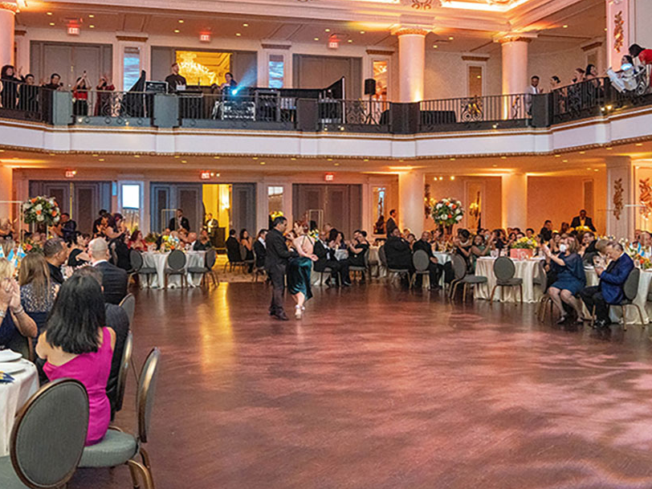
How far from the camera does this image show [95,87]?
20.1 meters

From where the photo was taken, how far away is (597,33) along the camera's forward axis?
20.8 meters

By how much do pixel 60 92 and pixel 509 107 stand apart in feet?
36.2

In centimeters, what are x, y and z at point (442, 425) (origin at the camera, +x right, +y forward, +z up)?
(83, 536, -128)

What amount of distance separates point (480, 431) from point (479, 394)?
1.05 meters

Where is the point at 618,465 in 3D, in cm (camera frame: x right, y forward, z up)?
(175, 452, -132)

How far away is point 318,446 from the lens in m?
4.91

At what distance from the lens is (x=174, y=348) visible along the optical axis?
842cm

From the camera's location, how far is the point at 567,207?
24.9m

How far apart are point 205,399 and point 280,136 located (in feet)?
39.3

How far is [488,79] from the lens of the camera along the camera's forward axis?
2306 centimetres

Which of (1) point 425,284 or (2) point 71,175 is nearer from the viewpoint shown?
(1) point 425,284

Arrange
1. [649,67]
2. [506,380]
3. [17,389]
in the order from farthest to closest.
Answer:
[649,67], [506,380], [17,389]

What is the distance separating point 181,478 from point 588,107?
13785 millimetres

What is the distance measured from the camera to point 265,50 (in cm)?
2161

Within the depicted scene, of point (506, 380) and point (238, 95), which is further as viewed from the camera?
point (238, 95)

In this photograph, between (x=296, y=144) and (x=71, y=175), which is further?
(x=71, y=175)

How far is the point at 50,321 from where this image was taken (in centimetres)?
365

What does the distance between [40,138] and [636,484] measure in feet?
47.5

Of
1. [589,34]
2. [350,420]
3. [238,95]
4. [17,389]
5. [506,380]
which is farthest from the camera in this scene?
[589,34]

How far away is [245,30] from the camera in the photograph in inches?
808

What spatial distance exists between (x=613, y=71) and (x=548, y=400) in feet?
33.4

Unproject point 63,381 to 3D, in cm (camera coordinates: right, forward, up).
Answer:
(-102, 300, -53)
